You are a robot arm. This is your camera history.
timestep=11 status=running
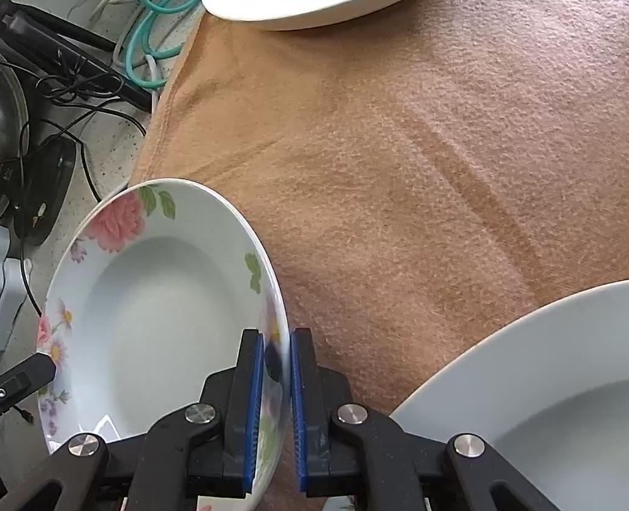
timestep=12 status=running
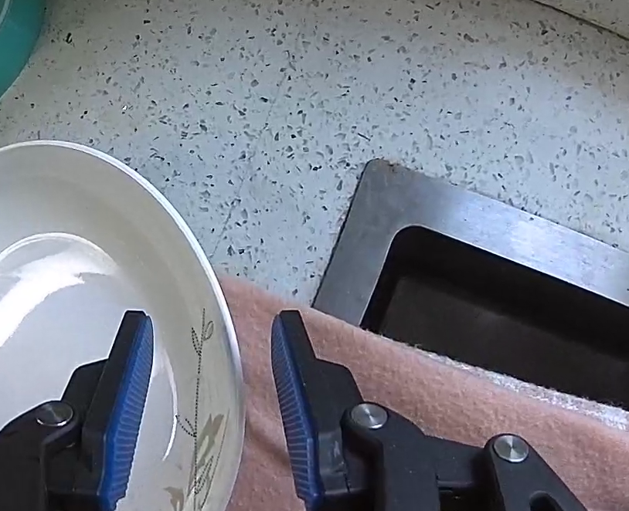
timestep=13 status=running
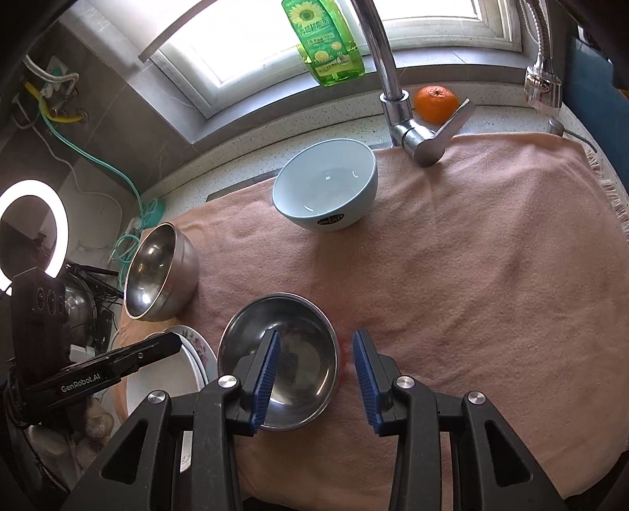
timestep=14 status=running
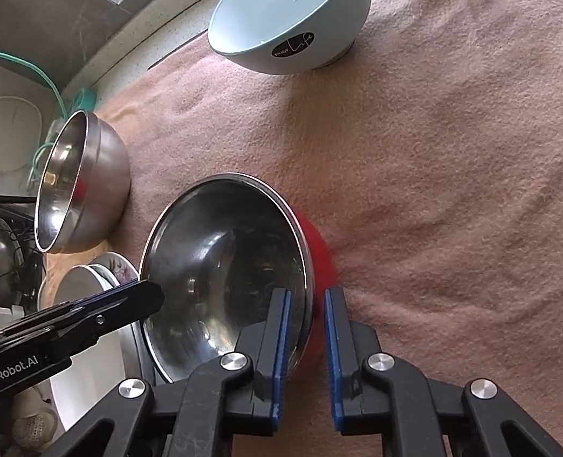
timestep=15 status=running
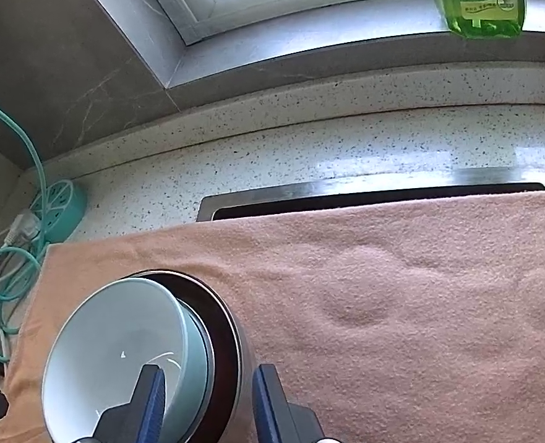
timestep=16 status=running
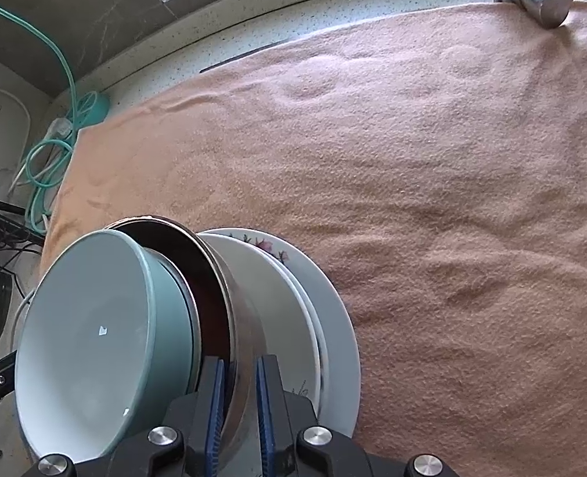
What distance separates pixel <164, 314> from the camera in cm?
roughly 11.5 centimeters
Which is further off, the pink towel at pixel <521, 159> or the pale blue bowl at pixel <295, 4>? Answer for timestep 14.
the pale blue bowl
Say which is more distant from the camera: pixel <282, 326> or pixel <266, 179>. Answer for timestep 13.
pixel <266, 179>
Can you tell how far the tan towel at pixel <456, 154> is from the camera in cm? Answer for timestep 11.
roughly 13.6 centimeters
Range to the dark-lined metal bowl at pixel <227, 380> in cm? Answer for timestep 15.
roughly 18.1 centimeters
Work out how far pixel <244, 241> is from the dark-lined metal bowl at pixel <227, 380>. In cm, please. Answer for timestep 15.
roughly 15.2 centimeters
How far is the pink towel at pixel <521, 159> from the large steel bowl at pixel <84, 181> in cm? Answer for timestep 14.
roughly 29.5 centimeters
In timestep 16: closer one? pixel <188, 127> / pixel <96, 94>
pixel <188, 127>
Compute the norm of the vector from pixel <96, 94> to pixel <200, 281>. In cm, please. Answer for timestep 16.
roughly 56.3 centimeters
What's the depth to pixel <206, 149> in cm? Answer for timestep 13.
roughly 47.7 centimeters
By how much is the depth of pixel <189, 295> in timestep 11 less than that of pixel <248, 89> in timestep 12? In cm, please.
2.9 centimeters
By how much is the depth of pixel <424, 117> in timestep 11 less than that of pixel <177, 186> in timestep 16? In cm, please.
17.0 centimeters
